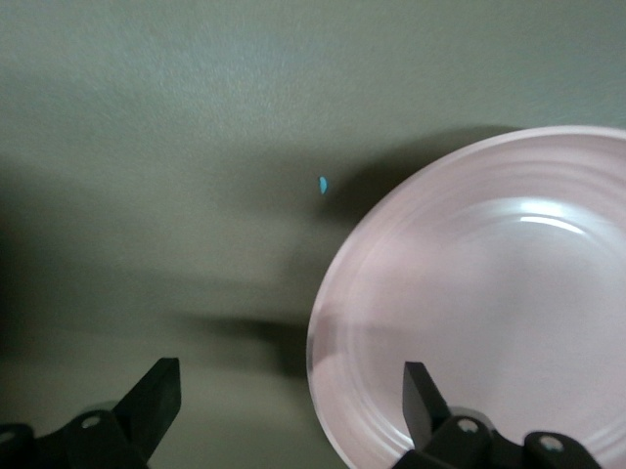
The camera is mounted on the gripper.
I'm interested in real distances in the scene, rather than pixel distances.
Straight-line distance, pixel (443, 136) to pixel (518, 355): 11.8 centimeters.
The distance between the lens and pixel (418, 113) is 16.5 centimeters.
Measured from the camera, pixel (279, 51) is 15.9 centimeters away.
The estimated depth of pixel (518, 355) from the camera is 19.3 centimeters.
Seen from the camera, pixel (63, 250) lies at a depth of 18.4 centimeters.
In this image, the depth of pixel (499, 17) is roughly 15.4 centimeters.
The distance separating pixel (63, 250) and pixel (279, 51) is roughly 14.0 centimeters.
